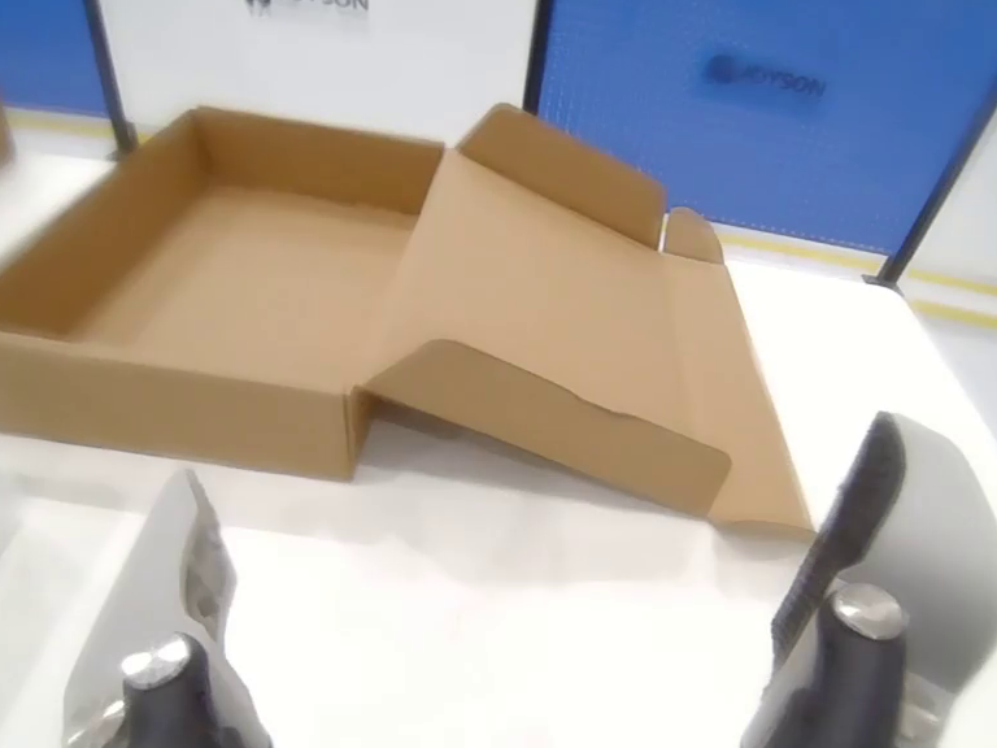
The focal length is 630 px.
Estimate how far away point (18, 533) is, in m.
0.294
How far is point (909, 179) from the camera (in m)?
2.240
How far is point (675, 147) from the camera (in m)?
2.210
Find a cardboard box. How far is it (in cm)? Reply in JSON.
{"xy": [251, 281], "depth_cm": 45.6}
